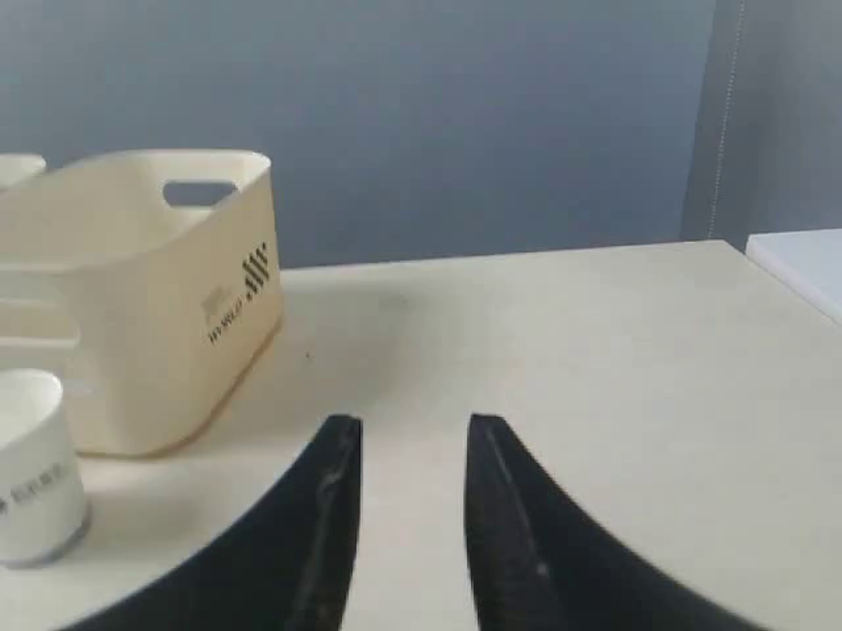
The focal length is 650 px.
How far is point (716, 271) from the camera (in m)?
0.641
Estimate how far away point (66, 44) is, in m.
0.818
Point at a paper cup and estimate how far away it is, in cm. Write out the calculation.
Position in the image: (38, 466)
Edges: (44, 371), (44, 561)
Size in the image = 561 - 371 = 190 px
Physical size ≈ 10.7 cm
Distance = focal length · physical size / size in the image = 650 · 10.7 / 190 = 36.6 cm
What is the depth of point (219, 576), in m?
0.068
